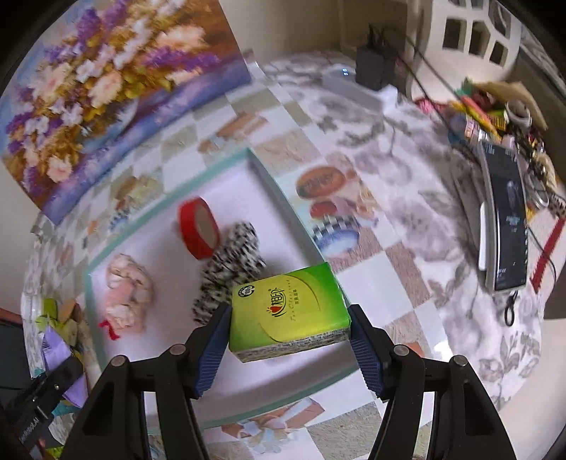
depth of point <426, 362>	6.5 centimeters
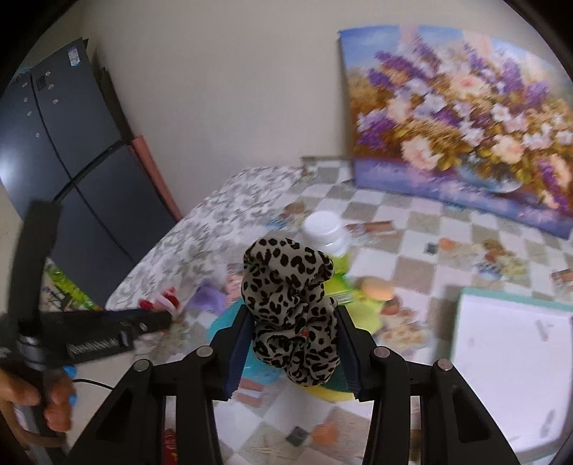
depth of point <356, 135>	41.9 centimeters
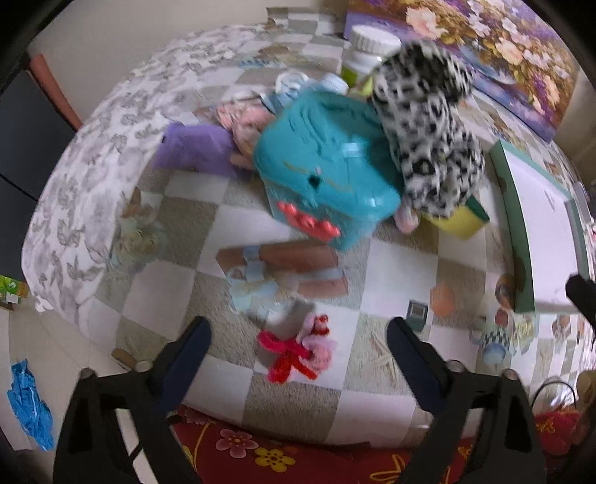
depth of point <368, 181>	10.3 centimeters
